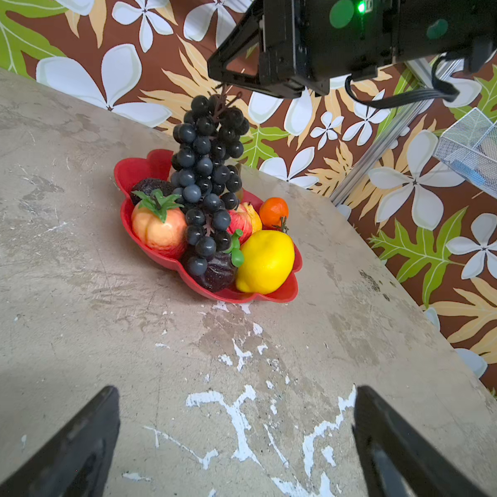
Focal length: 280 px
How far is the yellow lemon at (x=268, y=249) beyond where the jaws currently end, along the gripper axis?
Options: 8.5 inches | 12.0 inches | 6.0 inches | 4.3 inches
8.5 inches
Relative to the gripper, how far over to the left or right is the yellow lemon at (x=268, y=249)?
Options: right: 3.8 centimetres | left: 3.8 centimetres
right: 3.8 centimetres
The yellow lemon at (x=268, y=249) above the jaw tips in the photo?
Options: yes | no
yes
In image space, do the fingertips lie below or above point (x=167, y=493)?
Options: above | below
above
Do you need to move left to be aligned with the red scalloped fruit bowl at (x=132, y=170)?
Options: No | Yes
Yes
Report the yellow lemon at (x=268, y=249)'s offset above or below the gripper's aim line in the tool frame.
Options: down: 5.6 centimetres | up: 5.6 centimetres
down: 5.6 centimetres
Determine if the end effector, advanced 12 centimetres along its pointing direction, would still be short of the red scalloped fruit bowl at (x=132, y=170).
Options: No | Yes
Yes
